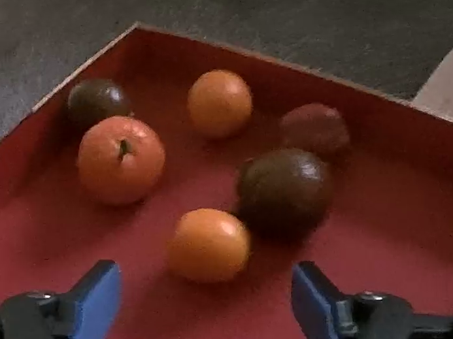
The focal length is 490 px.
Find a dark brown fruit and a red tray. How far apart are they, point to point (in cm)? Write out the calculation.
Dark brown fruit: at (285, 186), depth ≈ 19.3 cm
Red tray: at (435, 215), depth ≈ 20.2 cm
Difference in the image plane ≈ 7.2 cm
Depth difference = 20.2 − 19.3 = 0.9 cm
Total distance = √(difference in the image plane² + depth difference²) = √(7.2² + 0.9²) = 7.3 cm
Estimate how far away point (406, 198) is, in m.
0.210
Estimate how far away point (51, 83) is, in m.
0.304
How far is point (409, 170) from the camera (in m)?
0.219
